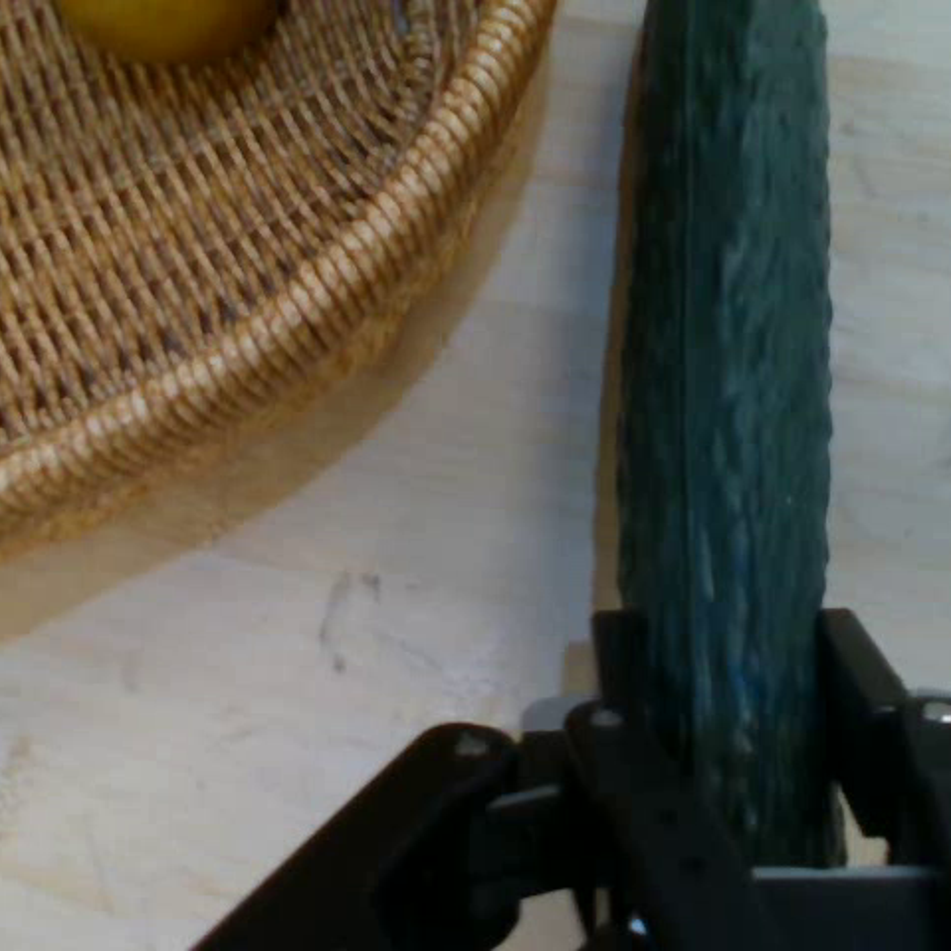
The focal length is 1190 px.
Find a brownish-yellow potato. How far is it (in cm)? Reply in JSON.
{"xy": [151, 30], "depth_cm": 25.9}
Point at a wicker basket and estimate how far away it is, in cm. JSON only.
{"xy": [133, 262], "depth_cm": 28.1}
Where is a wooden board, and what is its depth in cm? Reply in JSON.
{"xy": [141, 708], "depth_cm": 26.3}
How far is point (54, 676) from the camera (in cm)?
26.8
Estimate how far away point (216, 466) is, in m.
0.275
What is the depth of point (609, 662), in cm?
16.3
